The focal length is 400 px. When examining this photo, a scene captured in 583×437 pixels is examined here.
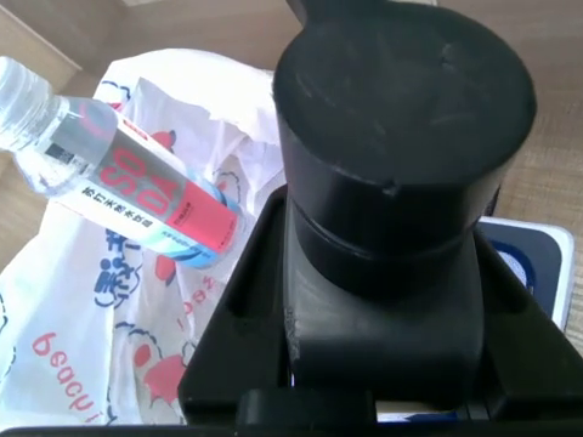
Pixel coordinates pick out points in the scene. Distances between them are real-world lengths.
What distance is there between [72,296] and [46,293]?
0.017m

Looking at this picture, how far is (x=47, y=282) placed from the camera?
301 mm

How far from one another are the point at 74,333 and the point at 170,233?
13.8cm

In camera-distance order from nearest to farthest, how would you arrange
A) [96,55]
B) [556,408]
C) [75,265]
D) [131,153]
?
[556,408]
[131,153]
[75,265]
[96,55]

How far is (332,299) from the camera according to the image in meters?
0.069

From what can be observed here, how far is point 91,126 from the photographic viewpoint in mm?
196

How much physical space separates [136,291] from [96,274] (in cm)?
3.4

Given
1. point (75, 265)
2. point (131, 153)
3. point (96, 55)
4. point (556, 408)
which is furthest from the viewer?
point (96, 55)

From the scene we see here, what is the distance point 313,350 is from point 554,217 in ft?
0.724

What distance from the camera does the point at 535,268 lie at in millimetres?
159

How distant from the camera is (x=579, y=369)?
2.59 inches

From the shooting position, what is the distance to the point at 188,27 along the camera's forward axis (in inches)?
24.92

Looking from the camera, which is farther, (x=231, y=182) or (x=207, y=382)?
(x=231, y=182)

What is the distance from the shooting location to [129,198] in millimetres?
215

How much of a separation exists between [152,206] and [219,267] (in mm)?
75

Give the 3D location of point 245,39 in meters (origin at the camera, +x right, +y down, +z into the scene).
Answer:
(-0.058, -0.236, 0.527)

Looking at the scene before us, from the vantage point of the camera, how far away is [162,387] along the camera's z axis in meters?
0.310

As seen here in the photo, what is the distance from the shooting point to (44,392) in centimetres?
29.6

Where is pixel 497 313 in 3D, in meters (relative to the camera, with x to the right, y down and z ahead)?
(0.043, 0.020, 0.079)

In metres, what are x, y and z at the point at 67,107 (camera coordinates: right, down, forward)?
(-0.103, -0.052, 0.192)

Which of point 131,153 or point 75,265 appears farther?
point 75,265

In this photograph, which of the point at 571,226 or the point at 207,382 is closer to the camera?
the point at 207,382
